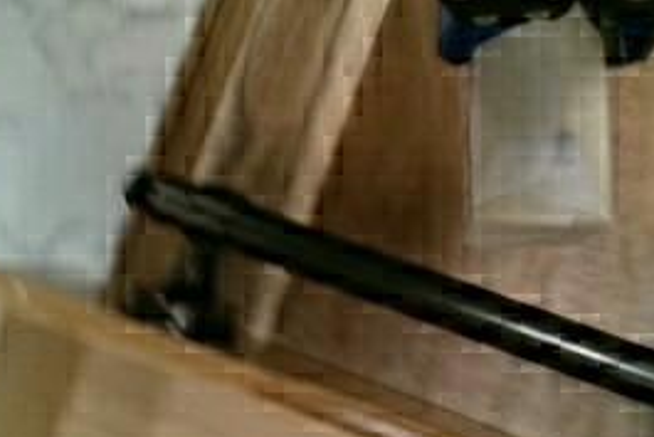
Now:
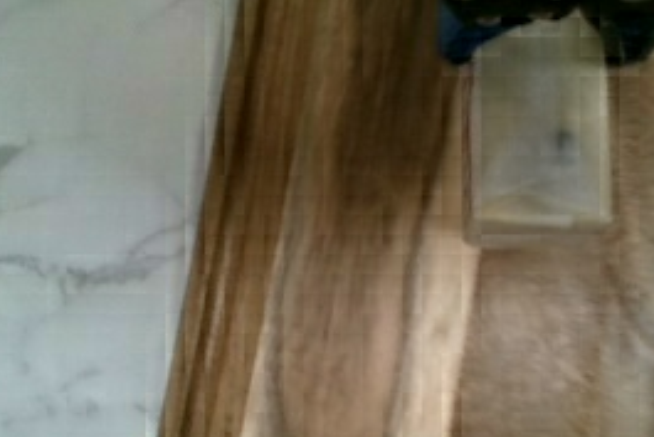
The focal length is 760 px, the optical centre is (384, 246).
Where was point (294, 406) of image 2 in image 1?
[253, 103]
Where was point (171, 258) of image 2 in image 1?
[194, 13]
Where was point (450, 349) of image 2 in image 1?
[353, 82]
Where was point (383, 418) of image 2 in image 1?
[306, 117]
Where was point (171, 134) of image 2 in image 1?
out of view
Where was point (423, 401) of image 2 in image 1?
[331, 110]
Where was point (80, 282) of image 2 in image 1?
[134, 21]
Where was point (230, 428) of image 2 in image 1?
[212, 111]
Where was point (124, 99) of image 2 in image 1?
out of view
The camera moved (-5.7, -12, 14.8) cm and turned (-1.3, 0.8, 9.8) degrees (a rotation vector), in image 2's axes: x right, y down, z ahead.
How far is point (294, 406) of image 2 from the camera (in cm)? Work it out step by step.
In image 1: (253, 103)
Lens distortion: small
Corrected for the turn = (253, 103) rotated by (1.3, -0.8, -9.8) degrees = (217, 110)
Disparity in y = 110 - 406 = -296 px
Pixels from centre = 110 - 246 = -136 px
Depth = (focal length · move down - pixels from centre · move ahead) / disparity = (760 · (-12) - (-136) · 14.8) / (-296) = (-9120 - (-2012.8)) / (-296) = -7107.2 / (-296) = 24.0 cm
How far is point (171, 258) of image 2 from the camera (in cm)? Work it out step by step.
In image 1: (194, 13)
Lens distortion: small
Corrected for the turn = (194, 13) rotated by (1.3, -0.8, -9.8) degrees = (143, 30)
Disparity in y = 30 - 258 = -228 px
Pixels from centre = 30 - 246 = -216 px
Depth = (focal length · move down - pixels from centre · move ahead) / disparity = (760 · (-12) - (-216) · 14.8) / (-228) = (-9120 - (-3196.8)) / (-228) = -5923.2 / (-228) = 26.0 cm
